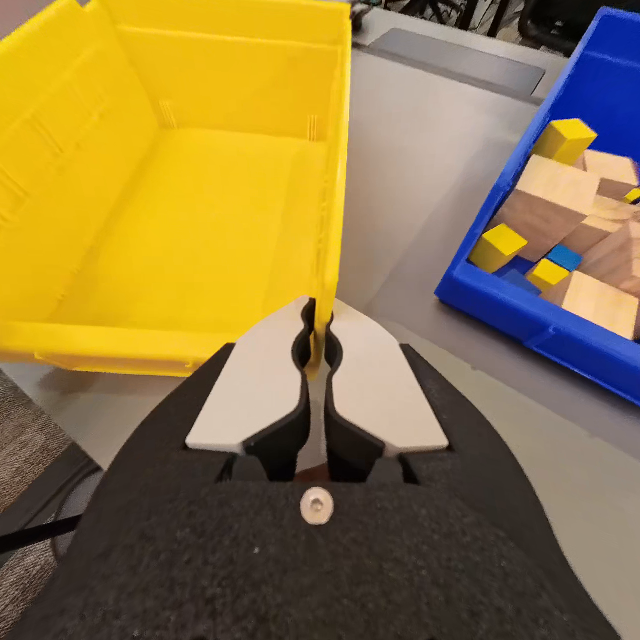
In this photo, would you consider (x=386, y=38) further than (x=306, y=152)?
Yes

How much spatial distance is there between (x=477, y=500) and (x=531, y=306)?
5.53 inches

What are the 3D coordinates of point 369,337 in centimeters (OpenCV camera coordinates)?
(1.8, 0.6, 9.8)

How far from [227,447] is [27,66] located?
27.6 cm

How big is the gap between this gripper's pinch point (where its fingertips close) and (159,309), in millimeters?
129

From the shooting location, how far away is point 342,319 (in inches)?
4.22

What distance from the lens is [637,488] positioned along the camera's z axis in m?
0.156

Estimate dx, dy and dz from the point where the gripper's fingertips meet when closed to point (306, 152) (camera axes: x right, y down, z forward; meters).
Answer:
(-0.013, -0.166, 0.139)

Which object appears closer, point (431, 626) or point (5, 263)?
point (431, 626)

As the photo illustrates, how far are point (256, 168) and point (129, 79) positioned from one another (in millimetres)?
134

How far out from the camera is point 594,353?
147 millimetres

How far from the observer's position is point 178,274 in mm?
210

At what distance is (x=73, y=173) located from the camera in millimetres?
202

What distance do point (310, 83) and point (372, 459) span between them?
321 millimetres

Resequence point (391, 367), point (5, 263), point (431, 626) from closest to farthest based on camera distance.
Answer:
point (431, 626)
point (391, 367)
point (5, 263)

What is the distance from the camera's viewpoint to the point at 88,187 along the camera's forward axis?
0.214m

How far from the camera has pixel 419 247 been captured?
237mm

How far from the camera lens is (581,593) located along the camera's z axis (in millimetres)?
43

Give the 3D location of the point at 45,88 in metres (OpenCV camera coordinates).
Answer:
(-0.186, -0.157, 0.182)

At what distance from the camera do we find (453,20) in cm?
215.6

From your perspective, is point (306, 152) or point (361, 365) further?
point (306, 152)

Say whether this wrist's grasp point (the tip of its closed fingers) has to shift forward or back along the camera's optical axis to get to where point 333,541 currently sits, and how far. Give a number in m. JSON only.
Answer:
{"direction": "back", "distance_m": 0.098}

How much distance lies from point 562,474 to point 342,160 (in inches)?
8.46

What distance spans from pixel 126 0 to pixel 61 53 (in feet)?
0.258

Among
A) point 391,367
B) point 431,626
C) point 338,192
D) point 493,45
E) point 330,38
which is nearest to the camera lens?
point 431,626

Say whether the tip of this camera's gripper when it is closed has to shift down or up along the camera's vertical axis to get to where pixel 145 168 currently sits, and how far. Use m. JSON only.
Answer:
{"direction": "up", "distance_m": 0.138}

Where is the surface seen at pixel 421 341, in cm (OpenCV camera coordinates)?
(7.4, 1.6, 19.6)
